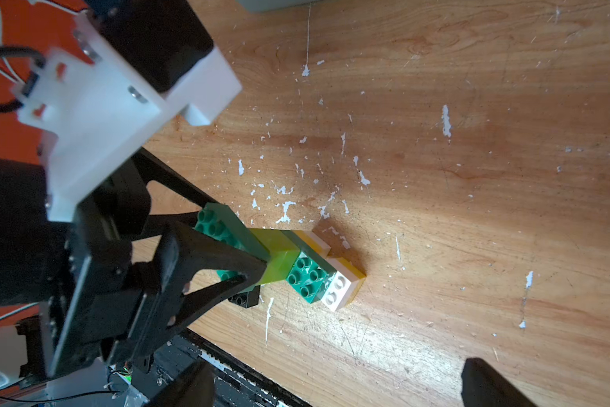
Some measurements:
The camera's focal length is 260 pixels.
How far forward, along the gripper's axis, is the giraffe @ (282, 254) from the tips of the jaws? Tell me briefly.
Approximately 12.1 centimetres.
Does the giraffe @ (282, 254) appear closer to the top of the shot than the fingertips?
Yes.
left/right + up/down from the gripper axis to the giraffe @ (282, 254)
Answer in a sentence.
It's 4.6 centimetres to the left and 3.0 centimetres down in the gripper's frame.
